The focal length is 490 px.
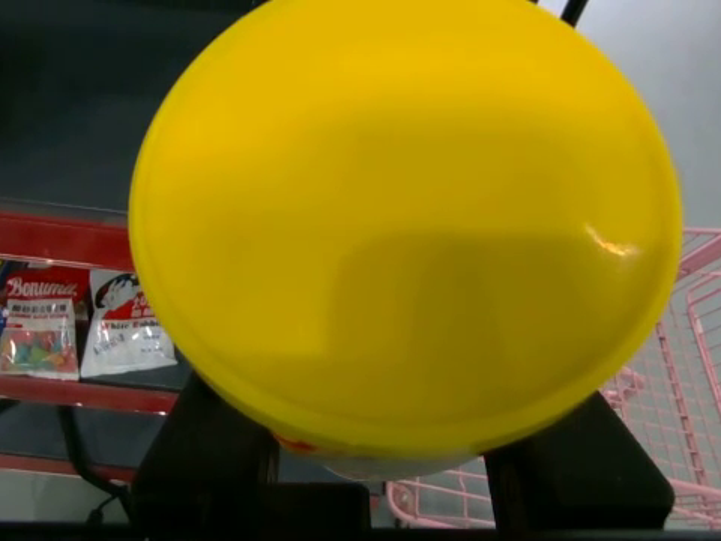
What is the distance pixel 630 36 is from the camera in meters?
2.28

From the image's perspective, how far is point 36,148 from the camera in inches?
15.29

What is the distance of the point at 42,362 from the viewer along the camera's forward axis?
0.69m

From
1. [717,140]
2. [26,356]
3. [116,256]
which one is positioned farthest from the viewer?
[717,140]

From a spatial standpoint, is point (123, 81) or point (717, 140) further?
point (717, 140)

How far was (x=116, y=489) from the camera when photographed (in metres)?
1.00

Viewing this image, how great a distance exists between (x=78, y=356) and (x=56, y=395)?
6.7cm

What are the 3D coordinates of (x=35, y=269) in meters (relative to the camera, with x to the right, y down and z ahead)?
(-0.509, -0.001, 0.739)

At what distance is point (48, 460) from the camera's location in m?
1.00

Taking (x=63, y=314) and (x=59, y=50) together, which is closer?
(x=59, y=50)

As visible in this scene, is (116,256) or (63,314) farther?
(63,314)

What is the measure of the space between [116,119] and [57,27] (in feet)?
0.52

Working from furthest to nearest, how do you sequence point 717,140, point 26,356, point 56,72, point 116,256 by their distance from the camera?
point 717,140
point 26,356
point 56,72
point 116,256

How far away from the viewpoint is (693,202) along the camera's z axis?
1824mm

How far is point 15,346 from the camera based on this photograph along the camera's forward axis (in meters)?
0.69

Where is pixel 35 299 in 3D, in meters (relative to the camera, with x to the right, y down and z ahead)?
(-0.488, 0.044, 0.708)

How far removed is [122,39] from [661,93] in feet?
7.42

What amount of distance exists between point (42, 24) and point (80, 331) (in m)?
0.43

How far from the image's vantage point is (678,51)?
226.0cm

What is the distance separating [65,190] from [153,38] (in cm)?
21.0

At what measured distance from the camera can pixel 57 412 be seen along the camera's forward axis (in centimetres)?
102.9

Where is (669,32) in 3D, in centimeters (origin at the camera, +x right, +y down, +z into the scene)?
(140.3, -108.8, 232.8)

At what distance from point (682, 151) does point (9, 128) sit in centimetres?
220.5
